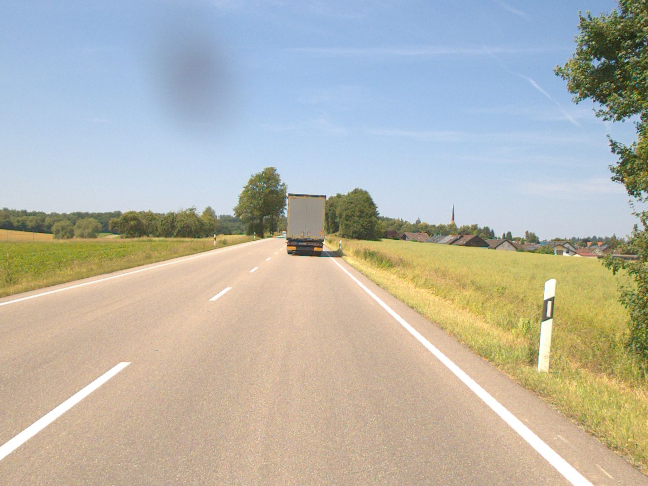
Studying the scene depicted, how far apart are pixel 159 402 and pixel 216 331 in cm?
479

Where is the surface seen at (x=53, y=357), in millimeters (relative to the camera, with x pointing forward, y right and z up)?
(8965, -3220, -1299)

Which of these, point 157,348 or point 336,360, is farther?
point 157,348

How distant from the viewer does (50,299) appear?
15.9 m

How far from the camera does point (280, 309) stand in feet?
49.5

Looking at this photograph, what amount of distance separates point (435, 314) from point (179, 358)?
21.6 ft

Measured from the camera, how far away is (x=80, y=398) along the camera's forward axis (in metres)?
6.90

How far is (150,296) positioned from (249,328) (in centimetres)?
609

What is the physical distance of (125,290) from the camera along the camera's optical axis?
1866cm

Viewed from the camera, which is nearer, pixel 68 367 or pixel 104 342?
pixel 68 367

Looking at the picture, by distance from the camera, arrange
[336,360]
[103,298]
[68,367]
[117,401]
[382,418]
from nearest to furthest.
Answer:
[382,418] → [117,401] → [68,367] → [336,360] → [103,298]

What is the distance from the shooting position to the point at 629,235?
13.3m

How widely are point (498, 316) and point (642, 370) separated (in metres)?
6.82

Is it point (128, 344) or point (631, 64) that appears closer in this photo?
point (128, 344)

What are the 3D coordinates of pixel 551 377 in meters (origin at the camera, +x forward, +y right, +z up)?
(7.99, 2.43, -1.36)

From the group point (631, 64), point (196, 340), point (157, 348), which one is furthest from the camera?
point (631, 64)

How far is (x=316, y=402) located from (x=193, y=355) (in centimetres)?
302

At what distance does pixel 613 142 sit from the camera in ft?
46.7

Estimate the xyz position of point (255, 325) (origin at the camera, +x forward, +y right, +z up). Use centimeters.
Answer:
(1238, -113, -130)

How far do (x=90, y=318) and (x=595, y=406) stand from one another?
8.89m

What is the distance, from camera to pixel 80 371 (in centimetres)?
822

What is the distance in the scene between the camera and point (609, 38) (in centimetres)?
1286

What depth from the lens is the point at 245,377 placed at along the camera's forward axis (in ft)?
26.1
